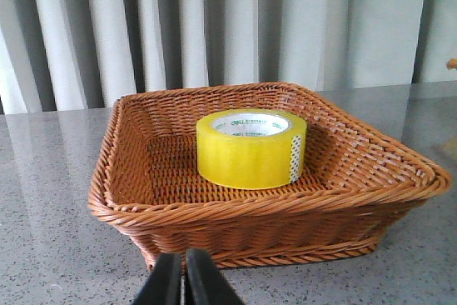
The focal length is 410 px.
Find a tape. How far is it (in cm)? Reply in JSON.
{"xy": [249, 147], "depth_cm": 37.8}
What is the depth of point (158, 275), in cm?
9.5
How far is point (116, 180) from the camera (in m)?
0.328
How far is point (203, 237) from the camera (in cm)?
27.4
